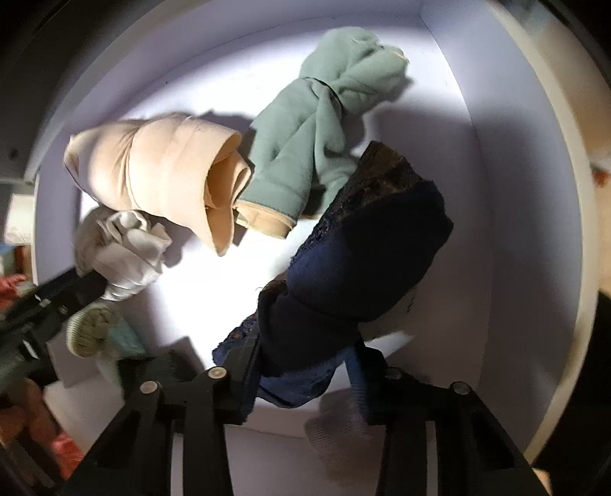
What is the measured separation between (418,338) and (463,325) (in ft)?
0.111

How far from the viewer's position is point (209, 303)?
161 mm

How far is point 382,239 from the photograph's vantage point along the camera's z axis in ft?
0.303

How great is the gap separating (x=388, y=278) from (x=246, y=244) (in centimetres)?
9.5

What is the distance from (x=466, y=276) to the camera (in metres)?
0.124

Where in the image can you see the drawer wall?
[516, 191]

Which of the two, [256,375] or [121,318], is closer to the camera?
[256,375]

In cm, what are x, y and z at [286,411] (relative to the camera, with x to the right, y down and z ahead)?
(-1.4, 11.1, 15.4)

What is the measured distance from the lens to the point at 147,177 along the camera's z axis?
102mm

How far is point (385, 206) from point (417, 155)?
0.223 ft

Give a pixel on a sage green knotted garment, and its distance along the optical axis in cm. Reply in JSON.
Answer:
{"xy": [317, 126], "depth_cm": 10.2}

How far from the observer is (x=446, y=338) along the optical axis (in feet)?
0.429

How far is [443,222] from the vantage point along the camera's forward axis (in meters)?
0.092

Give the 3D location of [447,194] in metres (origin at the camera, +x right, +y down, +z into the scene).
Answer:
(0.090, -0.045, 0.122)

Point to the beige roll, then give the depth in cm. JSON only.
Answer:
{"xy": [160, 176], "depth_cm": 10.0}

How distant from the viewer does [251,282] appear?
15.4cm

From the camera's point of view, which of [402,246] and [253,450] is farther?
[253,450]

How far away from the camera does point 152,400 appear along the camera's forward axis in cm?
6.2

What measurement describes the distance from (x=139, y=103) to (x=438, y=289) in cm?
34.6
